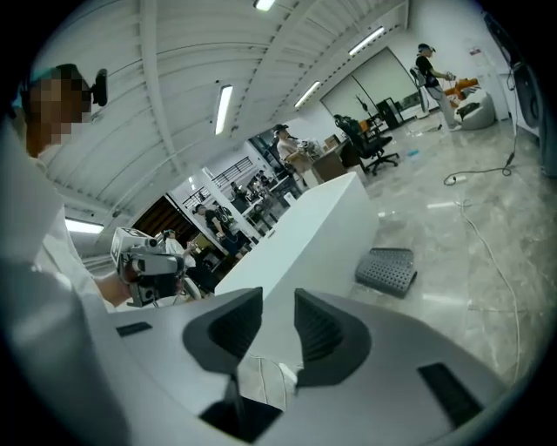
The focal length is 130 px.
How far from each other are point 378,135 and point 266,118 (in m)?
3.857

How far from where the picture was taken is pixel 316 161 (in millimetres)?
1974

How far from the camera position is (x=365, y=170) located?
218.3cm

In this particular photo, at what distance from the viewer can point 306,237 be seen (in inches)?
28.32

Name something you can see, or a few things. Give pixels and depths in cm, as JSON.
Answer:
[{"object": "bath mat", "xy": [386, 270], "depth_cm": 67.4}]

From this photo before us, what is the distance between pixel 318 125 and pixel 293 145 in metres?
4.456

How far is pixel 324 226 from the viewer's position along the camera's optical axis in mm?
723

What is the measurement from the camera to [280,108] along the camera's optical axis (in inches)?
147.65

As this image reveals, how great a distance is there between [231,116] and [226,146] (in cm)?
104.0

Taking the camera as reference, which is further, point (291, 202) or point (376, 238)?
point (291, 202)

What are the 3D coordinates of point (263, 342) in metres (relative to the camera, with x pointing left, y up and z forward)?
(0.087, -0.593, 0.514)

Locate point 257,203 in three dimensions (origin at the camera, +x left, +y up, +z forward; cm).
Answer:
(65.8, 54.5, 360.3)

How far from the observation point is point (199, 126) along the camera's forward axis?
213.9 cm

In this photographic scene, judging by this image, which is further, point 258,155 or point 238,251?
point 258,155

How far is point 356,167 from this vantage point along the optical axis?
2.303 m

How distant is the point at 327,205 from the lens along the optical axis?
86.2 centimetres

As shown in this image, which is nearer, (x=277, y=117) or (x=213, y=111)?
(x=213, y=111)

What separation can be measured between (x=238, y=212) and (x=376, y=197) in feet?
9.871
